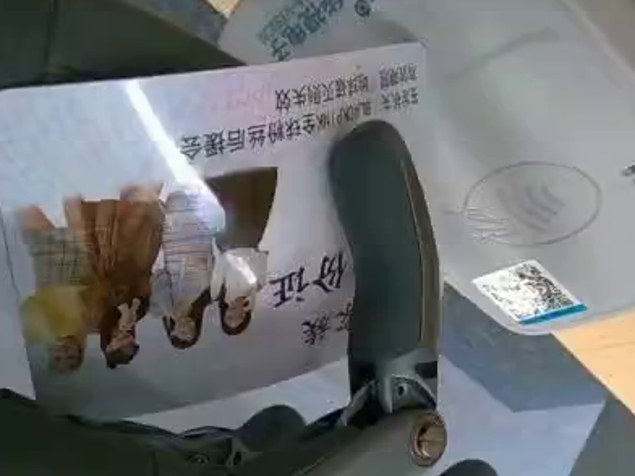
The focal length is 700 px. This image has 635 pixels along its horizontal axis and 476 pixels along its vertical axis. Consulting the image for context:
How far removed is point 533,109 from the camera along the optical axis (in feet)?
0.48

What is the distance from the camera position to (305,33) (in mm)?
161

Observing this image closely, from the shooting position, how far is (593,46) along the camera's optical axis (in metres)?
0.13

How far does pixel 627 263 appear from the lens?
16.7 centimetres

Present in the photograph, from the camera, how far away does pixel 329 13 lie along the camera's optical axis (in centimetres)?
15.5

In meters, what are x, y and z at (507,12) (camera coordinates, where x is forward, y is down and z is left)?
(0.136, -0.043, -0.037)

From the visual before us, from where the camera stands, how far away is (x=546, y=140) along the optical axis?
0.15m

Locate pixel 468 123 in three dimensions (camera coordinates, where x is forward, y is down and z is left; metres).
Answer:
(0.157, -0.025, -0.034)

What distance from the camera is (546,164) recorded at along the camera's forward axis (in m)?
0.16

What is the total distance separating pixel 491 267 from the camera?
18.5cm

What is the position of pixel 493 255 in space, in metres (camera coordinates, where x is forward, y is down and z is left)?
(0.182, 0.005, -0.047)

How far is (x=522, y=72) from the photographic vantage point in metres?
0.14
